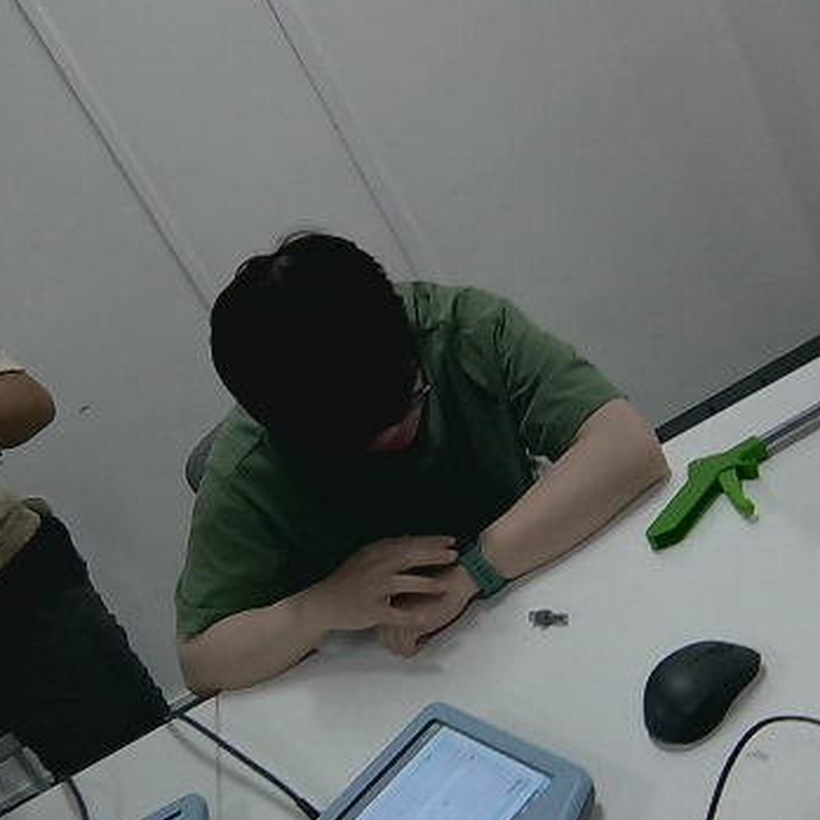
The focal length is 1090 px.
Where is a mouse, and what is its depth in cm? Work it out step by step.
Location: (701, 677)
Opposite edges: (649, 733), (738, 643)
Size in the image = √((738 - 649)² + (733 - 643)²) = 127 px
True size ≈ 10.2 cm
Distance from the camera = focal length · true size / size in the image = 1090 · 10.2 / 127 = 87.5 cm
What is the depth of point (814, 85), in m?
2.051
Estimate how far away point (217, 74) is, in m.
2.169
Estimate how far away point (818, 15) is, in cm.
197.0
